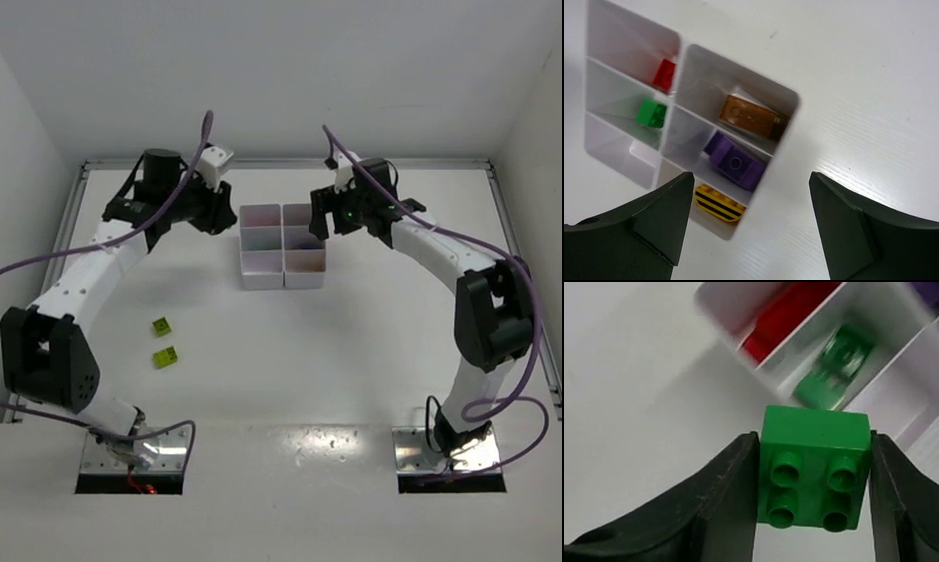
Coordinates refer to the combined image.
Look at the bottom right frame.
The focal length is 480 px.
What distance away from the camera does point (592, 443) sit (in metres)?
0.38

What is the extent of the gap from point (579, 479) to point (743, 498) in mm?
289

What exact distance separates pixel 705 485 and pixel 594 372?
0.30 meters

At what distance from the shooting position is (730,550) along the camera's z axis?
106 millimetres

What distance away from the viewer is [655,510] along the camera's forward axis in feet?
0.30

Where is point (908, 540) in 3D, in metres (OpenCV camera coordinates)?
(0.024, 0.018, 0.071)

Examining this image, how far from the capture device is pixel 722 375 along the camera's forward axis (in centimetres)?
37.7

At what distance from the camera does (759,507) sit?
0.14 m

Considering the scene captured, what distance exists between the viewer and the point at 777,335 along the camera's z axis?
333 mm

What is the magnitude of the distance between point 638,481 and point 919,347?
22.6cm

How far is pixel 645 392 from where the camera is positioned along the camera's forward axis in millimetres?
381

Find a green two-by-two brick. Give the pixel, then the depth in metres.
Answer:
(813,466), 0.126 metres

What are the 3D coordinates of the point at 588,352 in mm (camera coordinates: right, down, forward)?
(-123, -54, 388)

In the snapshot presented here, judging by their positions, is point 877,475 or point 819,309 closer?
point 877,475

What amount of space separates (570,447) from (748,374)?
0.463ft

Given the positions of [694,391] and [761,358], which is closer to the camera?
[761,358]

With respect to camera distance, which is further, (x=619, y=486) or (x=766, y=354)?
(x=619, y=486)

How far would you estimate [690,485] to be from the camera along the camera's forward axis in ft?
0.35
